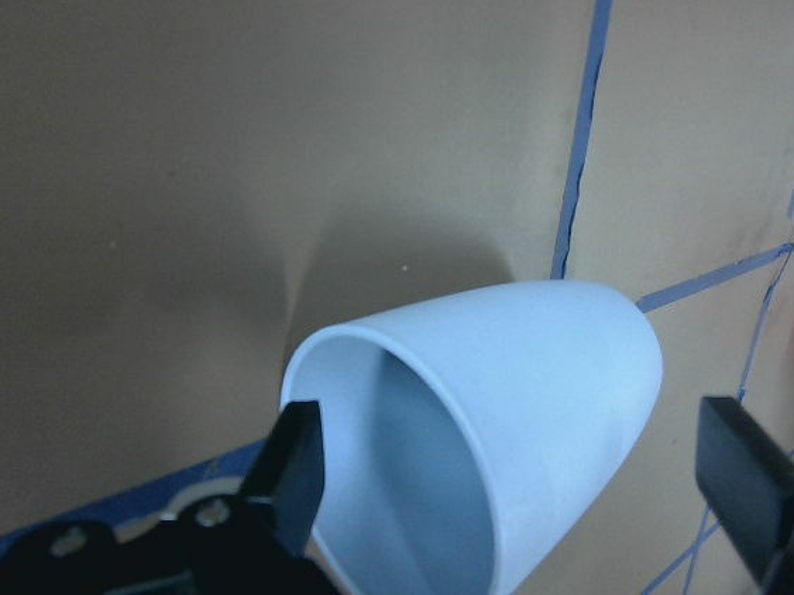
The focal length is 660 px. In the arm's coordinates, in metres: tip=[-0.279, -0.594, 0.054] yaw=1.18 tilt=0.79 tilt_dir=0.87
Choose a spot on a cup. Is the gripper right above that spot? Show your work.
Cup: pixel (484, 411)
Where the gripper would land: (510, 414)
Error right in the image ≈ -0.015 m
Error up in the image ≈ 0.012 m
Image right, in the arm's axes = (cos(yaw), sin(yaw)) = (cos(1.18), sin(1.18)) = (0.381, 0.925)
Image up, in the arm's axes = (-sin(yaw), cos(yaw)) = (-0.925, 0.381)
Move = error right · image right + error up · image up = -0.015 · (0.381, 0.925) + 0.012 · (-0.925, 0.381) = (-0.017, -0.009) m
Target = tip + move = (-0.279, -0.594) + (-0.017, -0.009) = (-0.296, -0.603) m
Distance to move = √((-0.017)² + (-0.009)²) = 0.019 m
Lined up (within 0.02 m)? 0.019 < 0.02, so yes
